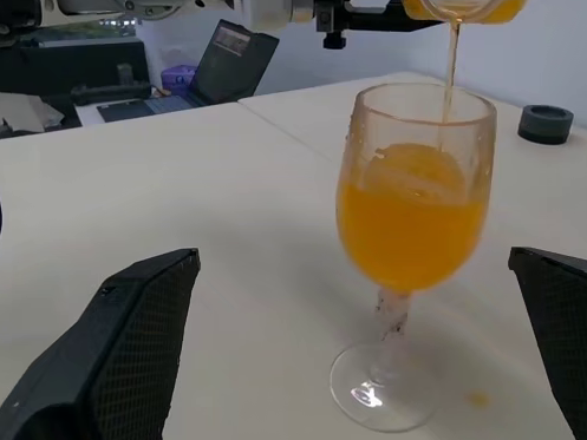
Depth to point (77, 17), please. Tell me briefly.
Roughly 26.9 cm from the viewpoint.
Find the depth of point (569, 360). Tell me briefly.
Roughly 7.9 cm from the viewpoint.
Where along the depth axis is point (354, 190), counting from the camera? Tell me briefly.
20.6 cm.
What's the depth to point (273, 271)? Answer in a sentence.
The camera is 36.9 cm from point (273, 271).
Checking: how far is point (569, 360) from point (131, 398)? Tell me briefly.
7.3 cm or so.
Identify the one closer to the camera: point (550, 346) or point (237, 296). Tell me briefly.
Closer: point (550, 346)
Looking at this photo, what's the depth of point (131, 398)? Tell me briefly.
Somewhere near 6.8 cm.
